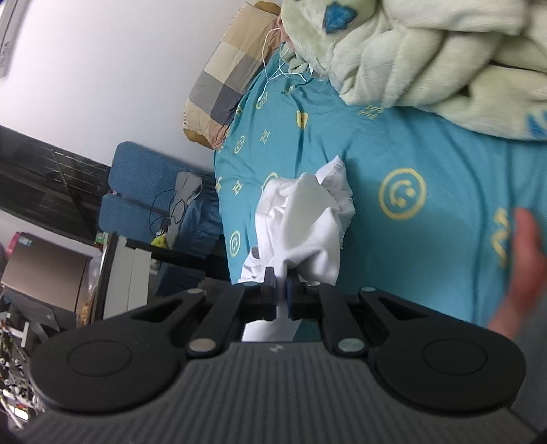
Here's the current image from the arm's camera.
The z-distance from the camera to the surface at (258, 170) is 72.4 cm.
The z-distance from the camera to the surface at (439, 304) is 23.0 cm.
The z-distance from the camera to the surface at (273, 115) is 75.4 cm.
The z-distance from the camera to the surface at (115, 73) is 104.9 cm.
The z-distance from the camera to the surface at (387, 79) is 25.4 cm.
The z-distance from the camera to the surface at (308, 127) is 56.9 cm.
